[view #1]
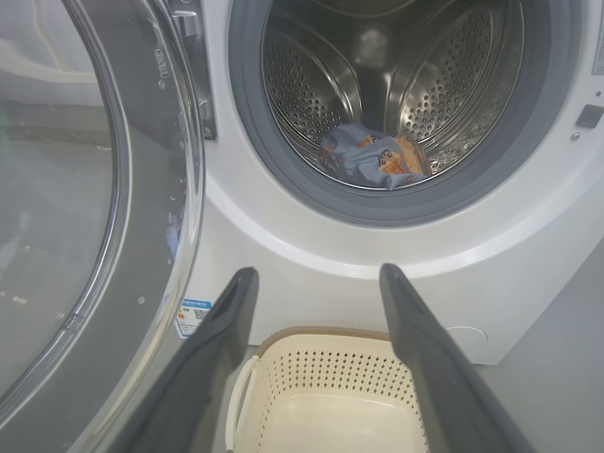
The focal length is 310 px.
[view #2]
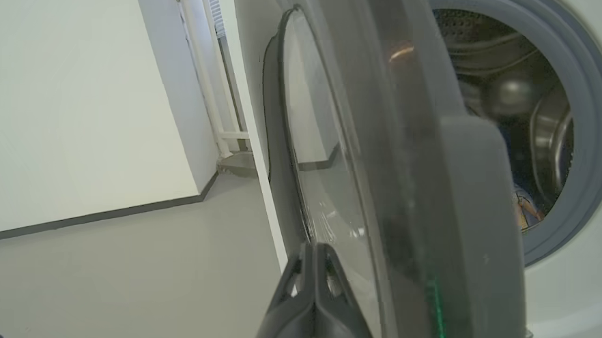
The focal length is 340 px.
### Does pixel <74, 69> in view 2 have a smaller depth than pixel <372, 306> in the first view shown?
nope

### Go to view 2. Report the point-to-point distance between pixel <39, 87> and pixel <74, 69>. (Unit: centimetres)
16.9

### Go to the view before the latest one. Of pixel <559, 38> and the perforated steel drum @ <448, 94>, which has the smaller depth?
pixel <559, 38>

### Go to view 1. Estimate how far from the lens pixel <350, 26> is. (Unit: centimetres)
53.5

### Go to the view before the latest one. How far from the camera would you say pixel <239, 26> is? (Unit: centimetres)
26.1

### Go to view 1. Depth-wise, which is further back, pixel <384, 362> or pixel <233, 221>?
pixel <384, 362>

